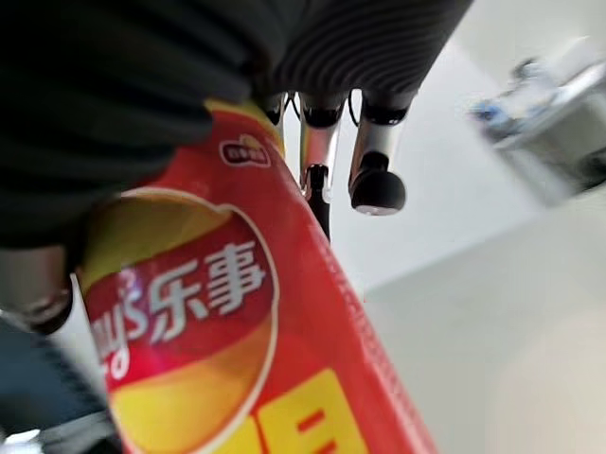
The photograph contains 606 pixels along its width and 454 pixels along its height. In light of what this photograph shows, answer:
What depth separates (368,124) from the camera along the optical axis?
116mm

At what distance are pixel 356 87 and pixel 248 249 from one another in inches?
2.28

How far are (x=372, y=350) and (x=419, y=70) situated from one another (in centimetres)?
7.5

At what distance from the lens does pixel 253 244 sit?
6.6cm

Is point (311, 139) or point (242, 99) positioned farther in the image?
point (311, 139)

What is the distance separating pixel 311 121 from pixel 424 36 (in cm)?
6.0

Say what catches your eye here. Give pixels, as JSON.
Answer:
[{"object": "red can", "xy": [246, 359]}]

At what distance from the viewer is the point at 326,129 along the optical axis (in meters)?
0.13

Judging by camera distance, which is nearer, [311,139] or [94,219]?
[94,219]

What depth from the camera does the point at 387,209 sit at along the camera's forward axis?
4.98 inches

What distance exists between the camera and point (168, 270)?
6.4 centimetres

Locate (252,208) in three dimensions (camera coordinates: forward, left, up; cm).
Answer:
(6.9, 0.8, 0.8)

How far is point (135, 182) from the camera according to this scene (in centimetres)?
6.2

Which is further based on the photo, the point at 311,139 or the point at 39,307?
the point at 311,139

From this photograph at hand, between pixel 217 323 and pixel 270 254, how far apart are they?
1.8cm

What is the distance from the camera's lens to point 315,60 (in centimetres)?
7.2

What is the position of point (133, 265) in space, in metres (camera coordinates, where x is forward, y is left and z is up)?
(0.066, 0.034, -0.005)

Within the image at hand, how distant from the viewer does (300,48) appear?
0.07 metres
